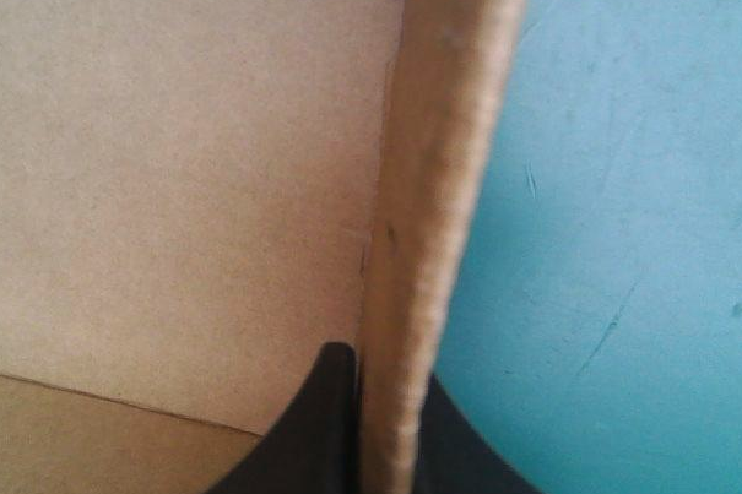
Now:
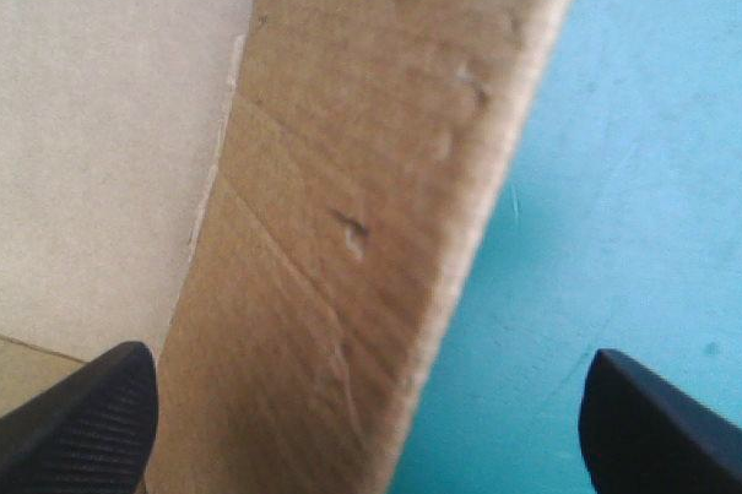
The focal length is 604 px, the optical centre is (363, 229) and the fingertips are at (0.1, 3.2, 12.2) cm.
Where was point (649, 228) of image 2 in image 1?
[662, 195]
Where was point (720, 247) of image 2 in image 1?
[733, 208]
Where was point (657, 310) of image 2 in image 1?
[679, 275]
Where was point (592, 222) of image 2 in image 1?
[606, 194]
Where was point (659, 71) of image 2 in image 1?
[654, 47]
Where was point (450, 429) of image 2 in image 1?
[488, 405]
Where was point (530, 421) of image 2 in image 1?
[564, 393]
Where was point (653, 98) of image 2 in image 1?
[651, 72]
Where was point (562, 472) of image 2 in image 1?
[603, 443]
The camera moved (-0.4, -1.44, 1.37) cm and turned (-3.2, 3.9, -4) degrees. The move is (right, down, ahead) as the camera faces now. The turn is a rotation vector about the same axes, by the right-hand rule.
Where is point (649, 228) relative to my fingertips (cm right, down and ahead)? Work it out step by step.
In image 1: (662, 195)
Lens distortion: small
With the camera's turn undone = (662, 195) rotated by (3.2, -3.9, 4) degrees = (616, 182)
Parallax in y = 182 - 228 = -46 px
Pixels from centre = 182 - 229 = -47 px
Depth = (focal length * move down - pixels from centre * move ahead) / parallax = (604 * (-1.44) - (-47) * 1.37) / (-46) = (-869.76 - (-64.39)) / (-46) = -805.37 / (-46) = 17.5 cm
Right of the camera = (x - centre x) * depth / focal length = (649 - 363) * 17.5 / 604 = 8.3 cm
Down from the camera = (y - centre y) * depth / focal length = (228 - 229) * 17.5 / 604 = 0.0 cm
From the fingertips = (right, down, depth) - fingertips = (8.3, 0.0, 17.5) - (0.1, 3.2, 12.2) = (8.2, -3.2, 5.3) cm
Would closing now pinch that exact spot? no
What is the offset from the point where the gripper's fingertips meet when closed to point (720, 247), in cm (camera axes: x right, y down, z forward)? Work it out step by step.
In image 1: (733, 208)
Lens distortion: small
With the camera's turn undone = (733, 208) rotated by (3.2, -3.9, 4) degrees = (681, 199)
Parallax in y = 199 - 247 = -48 px
Pixels from centre = 199 - 229 = -30 px
Depth = (focal length * move down - pixels from centre * move ahead) / parallax = (604 * (-1.44) - (-30) * 1.37) / (-48) = (-869.76 - (-41.1)) / (-48) = -828.66 / (-48) = 17.3 cm
Right of the camera = (x - centre x) * depth / focal length = (720 - 363) * 17.3 / 604 = 10.2 cm
Down from the camera = (y - centre y) * depth / focal length = (247 - 229) * 17.3 / 604 = 0.5 cm
From the fingertips = (right, down, depth) - fingertips = (10.2, 0.5, 17.3) - (0.1, 3.2, 12.2) = (10.1, -2.7, 5.1) cm
Would closing now pinch that exact spot? no
